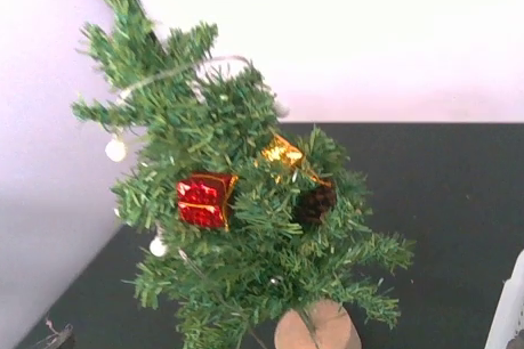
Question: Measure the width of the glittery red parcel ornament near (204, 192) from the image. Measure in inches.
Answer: About 1.4 in across.

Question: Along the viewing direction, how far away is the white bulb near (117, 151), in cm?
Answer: 34.3 cm or so.

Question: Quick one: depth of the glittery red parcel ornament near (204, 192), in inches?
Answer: Its depth is about 12.6 in.

